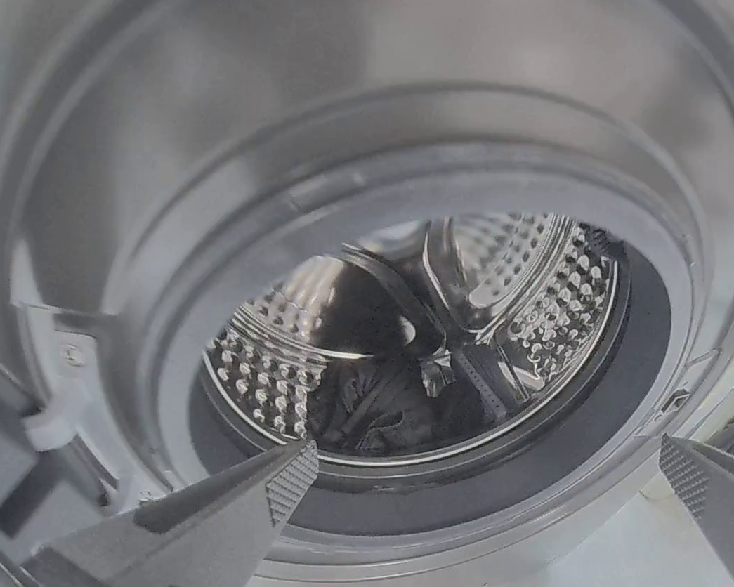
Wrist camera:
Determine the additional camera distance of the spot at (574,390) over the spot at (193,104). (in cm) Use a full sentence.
The extra depth of the spot at (574,390) over the spot at (193,104) is 19.7 cm.
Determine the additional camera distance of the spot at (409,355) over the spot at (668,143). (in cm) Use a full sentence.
The extra depth of the spot at (409,355) over the spot at (668,143) is 44.7 cm.
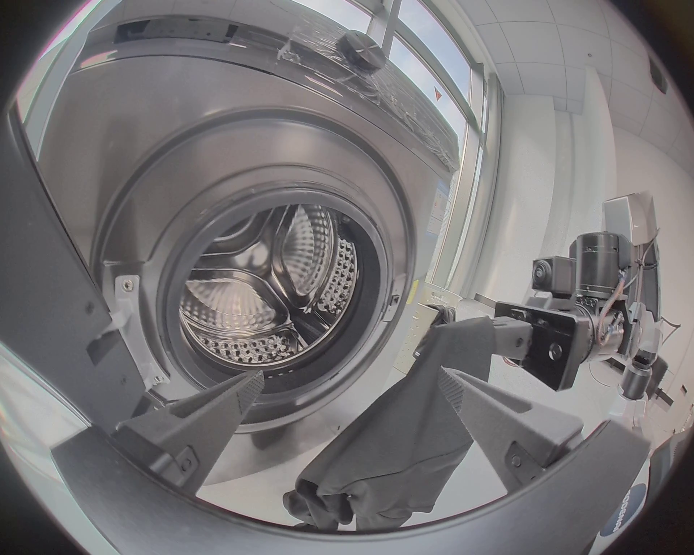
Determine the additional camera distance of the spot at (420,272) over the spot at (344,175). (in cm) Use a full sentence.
The extra depth of the spot at (420,272) over the spot at (344,175) is 17.9 cm.
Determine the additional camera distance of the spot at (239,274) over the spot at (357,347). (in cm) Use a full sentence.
The extra depth of the spot at (239,274) over the spot at (357,347) is 9.9 cm.
